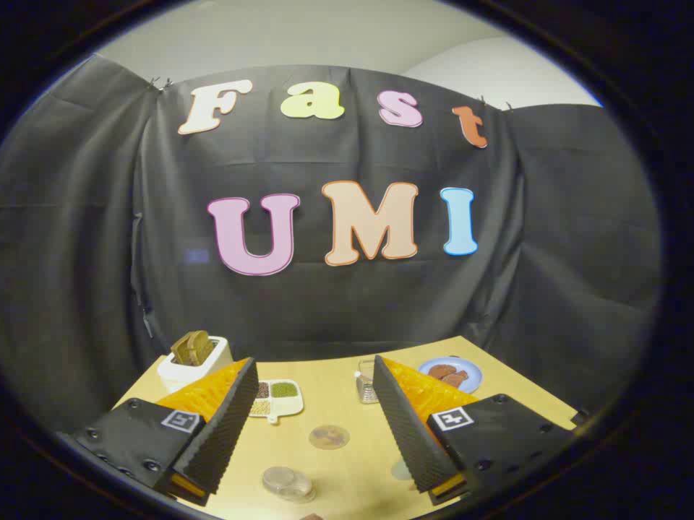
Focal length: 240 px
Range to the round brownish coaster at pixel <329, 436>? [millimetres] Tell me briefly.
Depth: 355 millimetres.
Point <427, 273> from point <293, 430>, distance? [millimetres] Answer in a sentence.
It comes to 724 millimetres.
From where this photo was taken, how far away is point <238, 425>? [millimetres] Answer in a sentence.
Point <238, 425> sits about 76 millimetres away.
